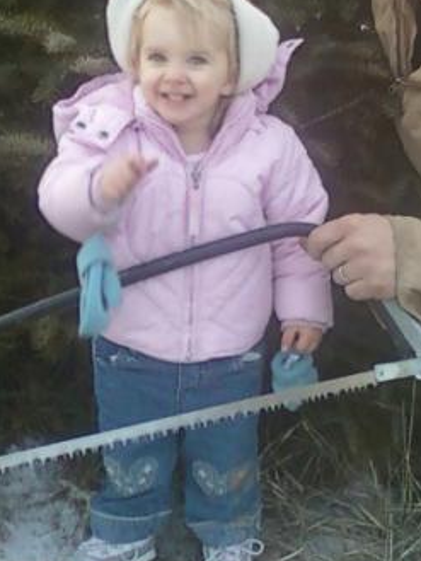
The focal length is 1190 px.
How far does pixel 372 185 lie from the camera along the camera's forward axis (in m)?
2.94

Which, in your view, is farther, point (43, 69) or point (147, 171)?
point (43, 69)

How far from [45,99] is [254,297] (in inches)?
25.4

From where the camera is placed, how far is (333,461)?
315 cm

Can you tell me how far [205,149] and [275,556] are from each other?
1115mm

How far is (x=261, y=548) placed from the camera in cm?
293

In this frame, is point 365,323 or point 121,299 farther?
point 365,323

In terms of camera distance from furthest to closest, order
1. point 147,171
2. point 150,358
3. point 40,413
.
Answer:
1. point 40,413
2. point 150,358
3. point 147,171

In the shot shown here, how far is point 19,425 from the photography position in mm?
3237

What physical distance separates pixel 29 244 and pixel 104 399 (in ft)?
1.67

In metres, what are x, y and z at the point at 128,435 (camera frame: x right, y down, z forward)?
(-0.17, 0.32, 2.51)

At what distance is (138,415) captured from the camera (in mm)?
2695

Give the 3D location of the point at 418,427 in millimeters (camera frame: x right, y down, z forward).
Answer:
(551, 386, 3177)

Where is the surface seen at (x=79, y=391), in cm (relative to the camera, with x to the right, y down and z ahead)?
(-34, 29, 320)

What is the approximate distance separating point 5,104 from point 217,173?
652 millimetres

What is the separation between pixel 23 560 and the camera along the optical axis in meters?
2.99

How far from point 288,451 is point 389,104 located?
965 mm

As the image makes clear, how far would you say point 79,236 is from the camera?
7.75 ft

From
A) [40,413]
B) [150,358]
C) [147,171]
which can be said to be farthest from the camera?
[40,413]

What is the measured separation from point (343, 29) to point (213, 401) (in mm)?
1009

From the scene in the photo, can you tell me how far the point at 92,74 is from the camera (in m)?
2.60

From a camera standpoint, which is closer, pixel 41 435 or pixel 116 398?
pixel 116 398

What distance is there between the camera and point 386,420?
10.3 ft
